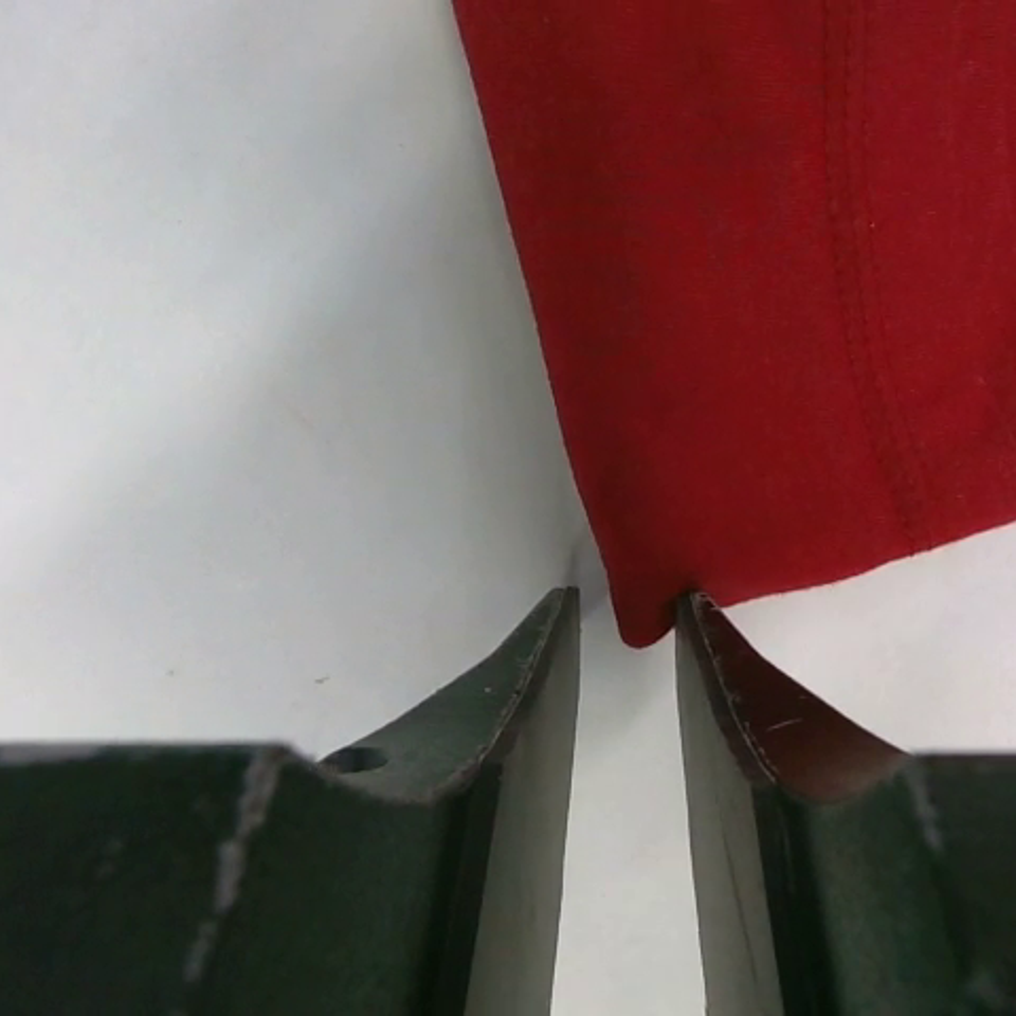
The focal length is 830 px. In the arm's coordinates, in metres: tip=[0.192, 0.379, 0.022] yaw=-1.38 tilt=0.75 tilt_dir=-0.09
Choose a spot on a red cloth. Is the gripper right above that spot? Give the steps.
Red cloth: at (873, 263)
Where the gripper would land: (623, 604)
Error right in the image ~ 0.046 m
Error up in the image ~ 0.060 m
Image right, in the arm's axes = (cos(yaw), sin(yaw)) = (cos(-1.38), sin(-1.38)) = (0.190, -0.982)
Image up, in the arm's axes = (-sin(yaw), cos(yaw)) = (0.982, 0.190)
Move = error right * image right + error up * image up = 0.046 * (0.190, -0.982) + 0.060 * (0.982, 0.190) = (0.068, -0.034) m
Goal = tip + move = (0.192, 0.379) + (0.068, -0.034) = (0.260, 0.345) m
Distance to move = sqrt(0.068**2 + (-0.034)**2) = 0.076 m
Lined up (within 0.02 m)? 0.076 >= 0.02, so no
